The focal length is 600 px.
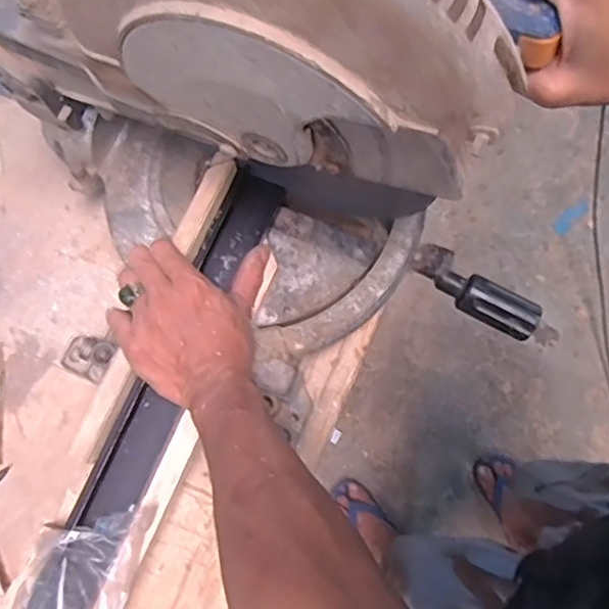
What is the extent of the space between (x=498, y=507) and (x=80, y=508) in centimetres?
104.4

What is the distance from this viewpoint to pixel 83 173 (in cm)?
57.6

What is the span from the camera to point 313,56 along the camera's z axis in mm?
296

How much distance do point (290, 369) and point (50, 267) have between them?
300 millimetres

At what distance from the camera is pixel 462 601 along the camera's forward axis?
616 millimetres

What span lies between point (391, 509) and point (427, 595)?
2.083 feet

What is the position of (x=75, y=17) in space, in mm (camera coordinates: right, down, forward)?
(-143, -178, 381)

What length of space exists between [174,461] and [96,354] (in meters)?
0.114

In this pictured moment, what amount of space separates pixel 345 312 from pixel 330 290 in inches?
0.97

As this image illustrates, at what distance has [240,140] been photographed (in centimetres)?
39.9

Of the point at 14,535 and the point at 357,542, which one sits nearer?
the point at 357,542

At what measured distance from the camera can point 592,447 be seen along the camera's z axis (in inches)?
51.33

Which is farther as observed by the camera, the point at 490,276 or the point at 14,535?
the point at 490,276

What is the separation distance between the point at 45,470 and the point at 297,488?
36.2 centimetres

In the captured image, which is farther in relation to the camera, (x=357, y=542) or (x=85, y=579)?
(x=85, y=579)

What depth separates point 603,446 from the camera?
1313 mm

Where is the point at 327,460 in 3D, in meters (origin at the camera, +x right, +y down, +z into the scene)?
(0.053, 0.357, 1.342)

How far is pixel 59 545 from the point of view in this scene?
0.448 metres

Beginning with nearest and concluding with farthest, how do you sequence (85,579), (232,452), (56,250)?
(232,452), (85,579), (56,250)

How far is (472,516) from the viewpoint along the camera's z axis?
1275 mm

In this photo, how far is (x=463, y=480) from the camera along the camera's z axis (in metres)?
1.302

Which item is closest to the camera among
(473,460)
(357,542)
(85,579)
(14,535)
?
(357,542)

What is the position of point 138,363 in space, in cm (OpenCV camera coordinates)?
(-13.2, 4.7, 47.2)
